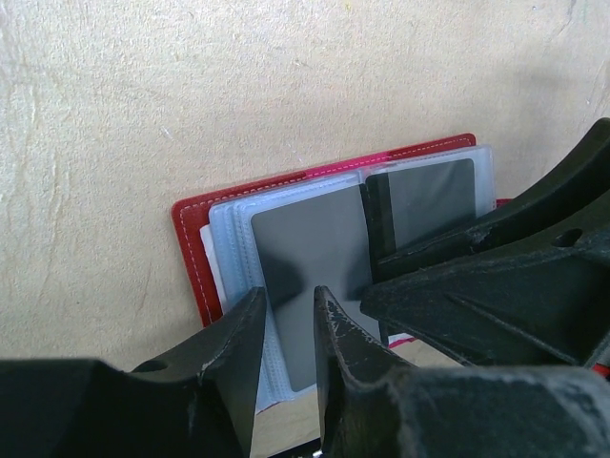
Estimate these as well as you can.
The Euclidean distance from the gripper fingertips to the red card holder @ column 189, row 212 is 5.0 centimeters.
